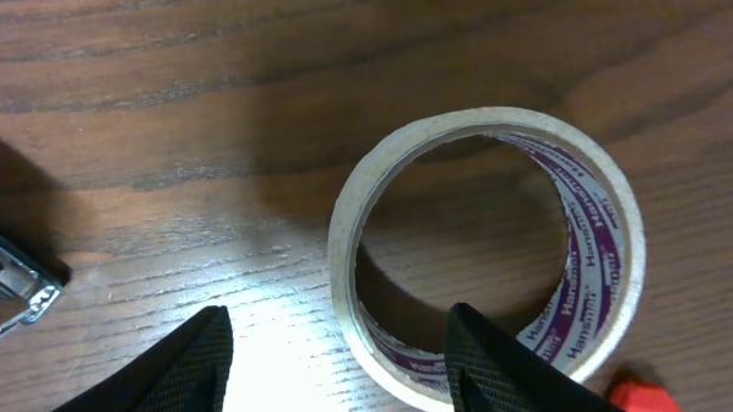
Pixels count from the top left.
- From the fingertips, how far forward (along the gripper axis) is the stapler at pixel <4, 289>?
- 1 inch
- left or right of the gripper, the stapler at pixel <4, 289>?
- left
